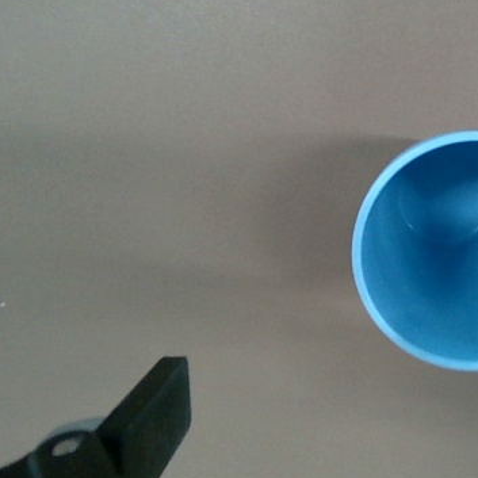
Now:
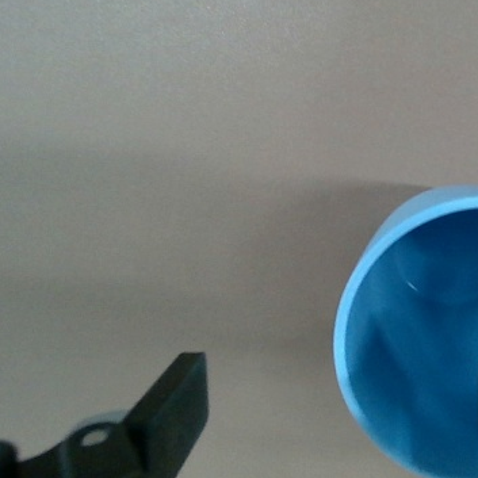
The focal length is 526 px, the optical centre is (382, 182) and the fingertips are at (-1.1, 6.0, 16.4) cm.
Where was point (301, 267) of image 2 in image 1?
[313, 214]
